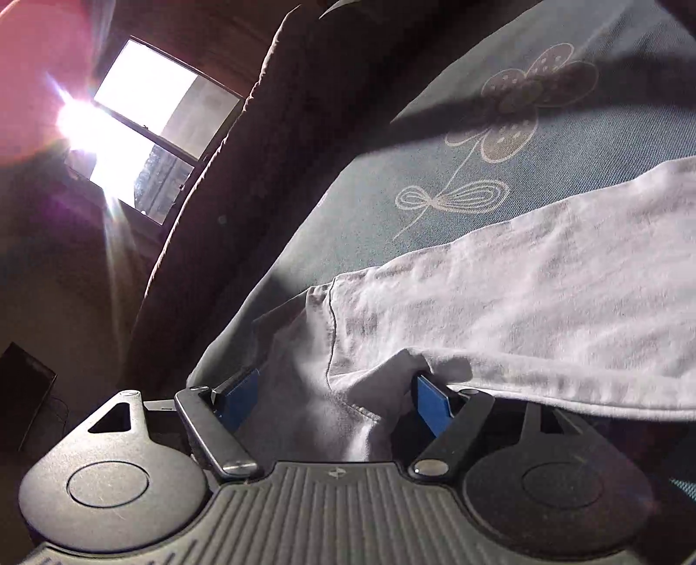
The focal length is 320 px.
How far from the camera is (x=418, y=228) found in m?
0.229

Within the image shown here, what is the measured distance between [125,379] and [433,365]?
141.9 cm

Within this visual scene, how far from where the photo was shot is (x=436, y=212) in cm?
21.9

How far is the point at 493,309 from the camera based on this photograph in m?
0.138

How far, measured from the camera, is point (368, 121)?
500mm

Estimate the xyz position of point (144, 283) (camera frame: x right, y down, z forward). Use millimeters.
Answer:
(-1638, -129, 2410)

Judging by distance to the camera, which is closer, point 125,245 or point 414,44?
point 414,44

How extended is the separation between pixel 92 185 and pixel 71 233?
460 millimetres

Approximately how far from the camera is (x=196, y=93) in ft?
6.250

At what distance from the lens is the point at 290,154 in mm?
719

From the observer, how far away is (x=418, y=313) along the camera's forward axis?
0.591ft

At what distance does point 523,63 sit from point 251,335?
45.6 cm

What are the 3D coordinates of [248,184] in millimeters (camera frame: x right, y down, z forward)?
(-231, -294, 784)

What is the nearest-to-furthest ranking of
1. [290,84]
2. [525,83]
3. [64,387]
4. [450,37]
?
[525,83] → [450,37] → [290,84] → [64,387]

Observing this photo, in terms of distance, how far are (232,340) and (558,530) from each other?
0.513m

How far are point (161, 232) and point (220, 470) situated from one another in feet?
9.439

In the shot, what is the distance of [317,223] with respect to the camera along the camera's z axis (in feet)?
1.412

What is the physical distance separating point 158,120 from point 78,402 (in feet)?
7.031

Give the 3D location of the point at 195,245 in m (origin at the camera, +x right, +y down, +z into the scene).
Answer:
(-0.398, -0.150, 0.847)

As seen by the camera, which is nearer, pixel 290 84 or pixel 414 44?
pixel 414 44

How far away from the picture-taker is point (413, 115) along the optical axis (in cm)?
35.0

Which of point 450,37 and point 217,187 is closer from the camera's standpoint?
point 450,37

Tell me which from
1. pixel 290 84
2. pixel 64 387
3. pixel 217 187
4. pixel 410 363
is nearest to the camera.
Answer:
pixel 410 363
